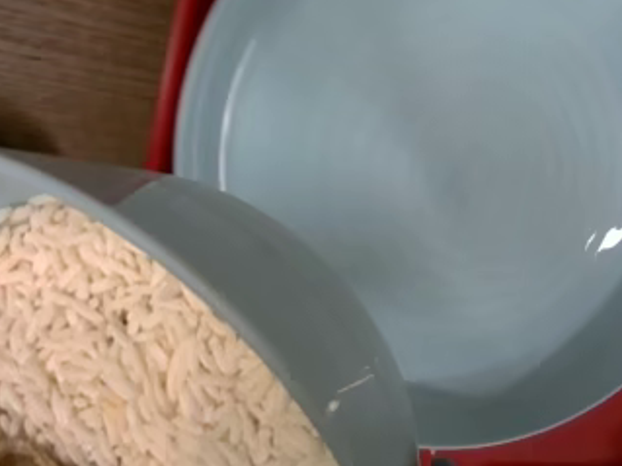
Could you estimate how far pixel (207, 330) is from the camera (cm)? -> approx. 10.9 cm
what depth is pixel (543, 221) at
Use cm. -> approx. 21.6 cm
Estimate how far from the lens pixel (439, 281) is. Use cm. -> approx. 21.7 cm
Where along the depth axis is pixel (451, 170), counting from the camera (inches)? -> approx. 8.2 in
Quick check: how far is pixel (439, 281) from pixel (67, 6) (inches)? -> approx. 5.5 in
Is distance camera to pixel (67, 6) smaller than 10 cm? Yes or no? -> no
